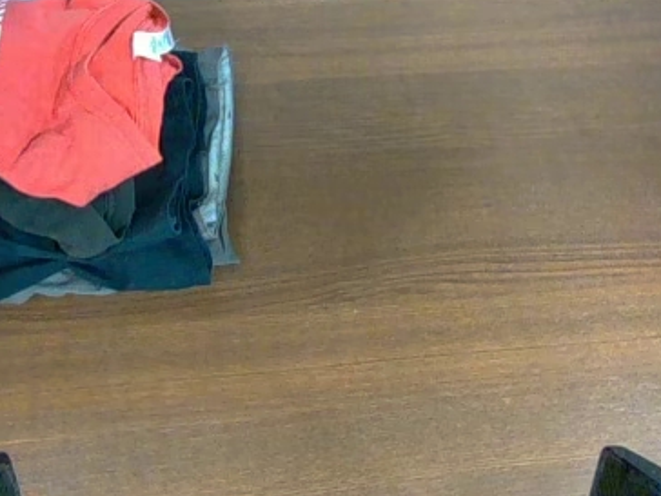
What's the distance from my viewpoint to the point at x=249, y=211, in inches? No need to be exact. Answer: 24
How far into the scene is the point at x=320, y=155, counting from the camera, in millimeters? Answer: 639
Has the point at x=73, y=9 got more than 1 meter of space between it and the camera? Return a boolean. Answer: False
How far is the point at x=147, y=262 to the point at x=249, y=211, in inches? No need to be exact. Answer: 5
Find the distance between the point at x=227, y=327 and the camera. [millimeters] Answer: 543
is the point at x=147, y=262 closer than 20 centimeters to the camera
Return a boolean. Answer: False
